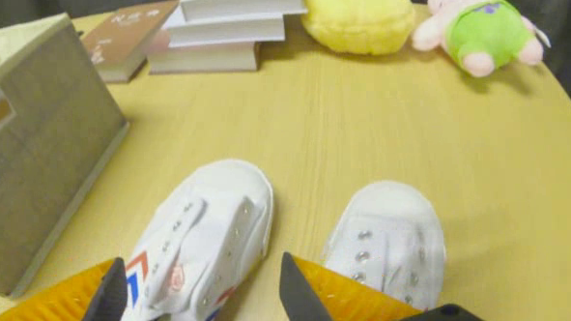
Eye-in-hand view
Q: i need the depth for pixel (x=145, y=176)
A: 30.0 centimetres
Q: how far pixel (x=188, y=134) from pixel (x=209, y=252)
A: 19.7 centimetres
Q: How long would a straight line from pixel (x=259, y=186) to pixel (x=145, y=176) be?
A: 13.5 centimetres
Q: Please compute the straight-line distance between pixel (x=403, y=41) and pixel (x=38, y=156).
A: 46.3 centimetres
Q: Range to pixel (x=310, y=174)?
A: 29.6 centimetres
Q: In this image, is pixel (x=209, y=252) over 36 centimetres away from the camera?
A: no
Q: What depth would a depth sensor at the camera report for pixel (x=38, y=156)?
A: 22.2 centimetres
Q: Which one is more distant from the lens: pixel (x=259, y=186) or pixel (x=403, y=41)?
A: pixel (x=403, y=41)
